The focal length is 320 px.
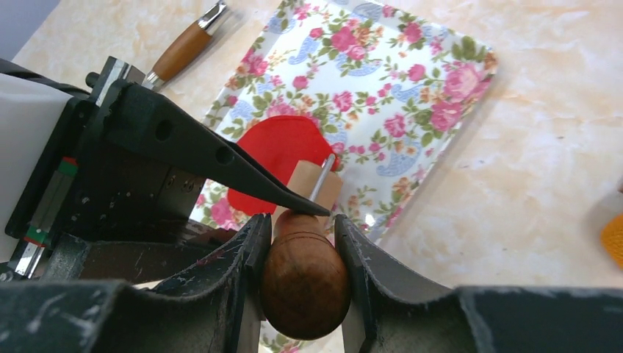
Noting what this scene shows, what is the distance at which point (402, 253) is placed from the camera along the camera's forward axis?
9.77 inches

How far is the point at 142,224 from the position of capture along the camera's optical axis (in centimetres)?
14.3

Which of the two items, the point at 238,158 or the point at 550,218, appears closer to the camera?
the point at 238,158

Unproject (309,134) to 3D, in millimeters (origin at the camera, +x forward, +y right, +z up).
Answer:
(290, -2, 40)

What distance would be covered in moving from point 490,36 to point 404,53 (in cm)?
6.9

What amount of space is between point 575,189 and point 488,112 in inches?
3.17

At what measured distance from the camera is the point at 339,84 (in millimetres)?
294

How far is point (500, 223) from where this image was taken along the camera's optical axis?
0.229 m

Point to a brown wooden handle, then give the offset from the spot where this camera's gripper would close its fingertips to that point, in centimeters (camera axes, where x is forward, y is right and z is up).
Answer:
(305, 283), offset (-5.3, 0.2, -1.1)

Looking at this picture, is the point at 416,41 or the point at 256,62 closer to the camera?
the point at 416,41

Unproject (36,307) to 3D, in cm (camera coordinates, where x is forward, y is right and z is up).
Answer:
(3.2, -2.8, -1.3)

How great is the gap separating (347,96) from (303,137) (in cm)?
5.4

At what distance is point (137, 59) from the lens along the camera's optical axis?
40.4 centimetres

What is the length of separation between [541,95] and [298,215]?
211mm

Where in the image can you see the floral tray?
(411, 88)

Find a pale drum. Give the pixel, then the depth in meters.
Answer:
(311,187), 0.215 meters

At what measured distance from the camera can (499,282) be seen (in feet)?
0.728

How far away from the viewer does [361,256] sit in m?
0.095

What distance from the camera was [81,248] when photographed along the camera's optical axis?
100 mm

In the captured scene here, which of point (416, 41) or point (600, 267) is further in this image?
point (416, 41)
